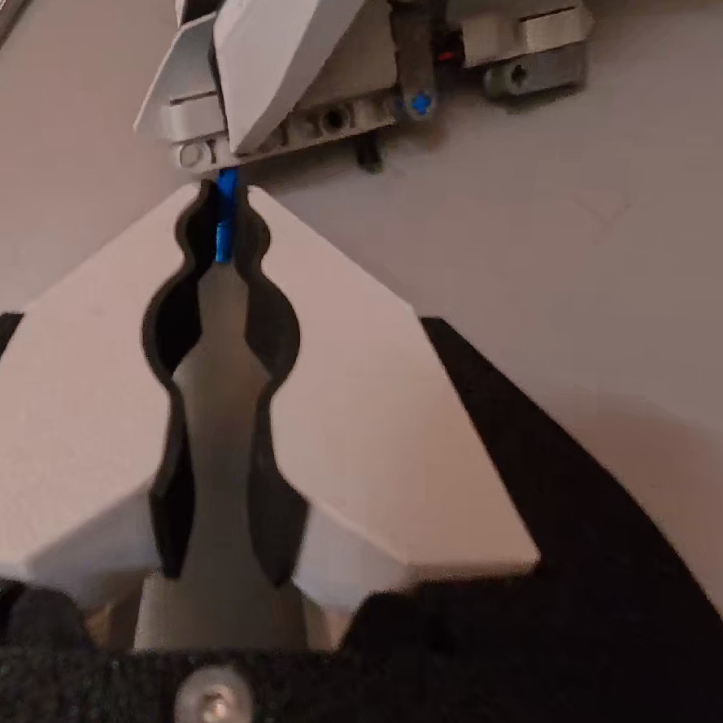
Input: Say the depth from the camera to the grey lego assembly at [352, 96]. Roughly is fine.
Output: 13 cm.
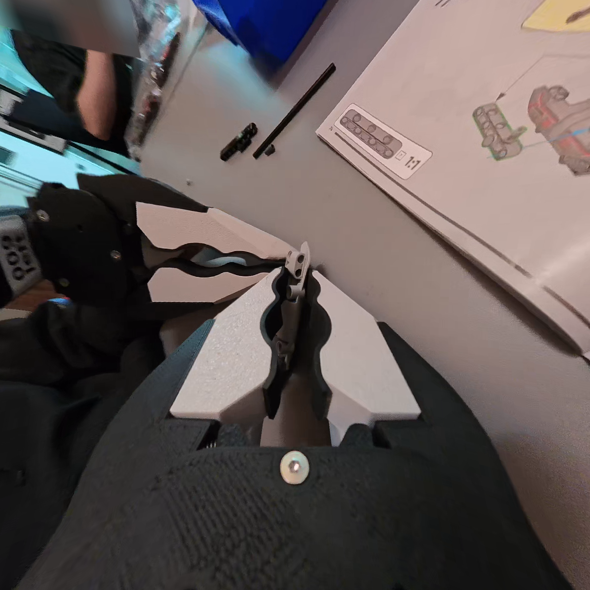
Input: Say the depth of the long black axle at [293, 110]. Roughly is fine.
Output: 21 cm.
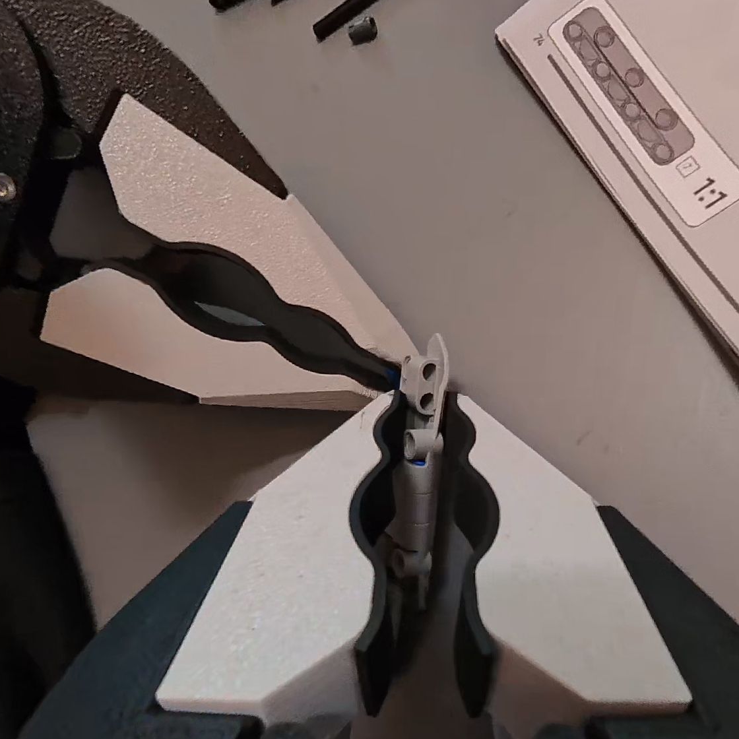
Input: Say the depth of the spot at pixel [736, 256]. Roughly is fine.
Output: 13 cm.
